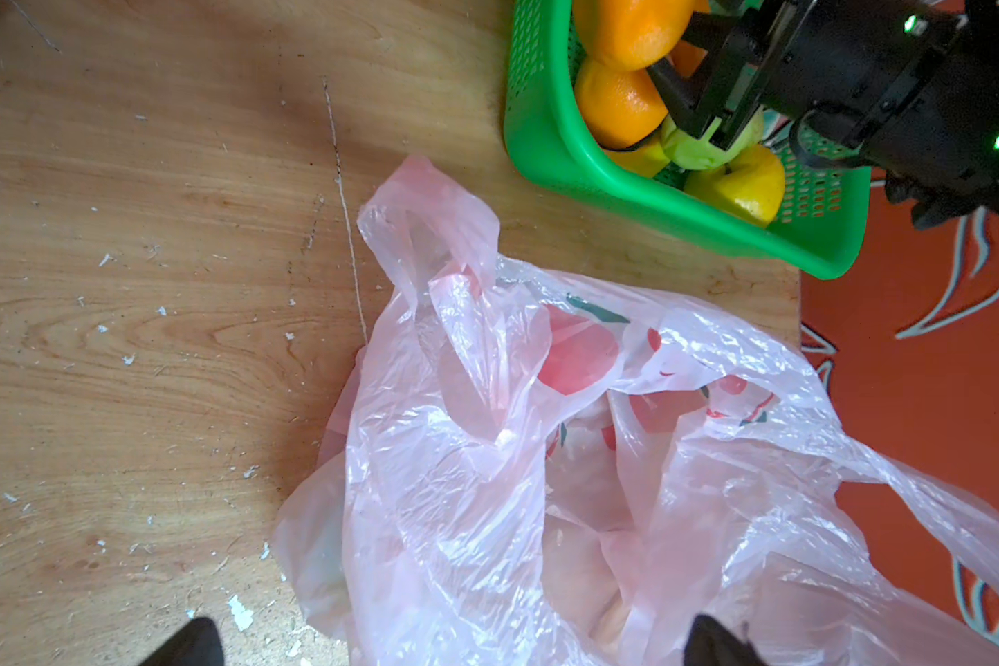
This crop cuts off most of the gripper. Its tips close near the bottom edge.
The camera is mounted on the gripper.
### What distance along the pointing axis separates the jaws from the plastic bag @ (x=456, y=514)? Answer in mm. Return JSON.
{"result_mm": 90}

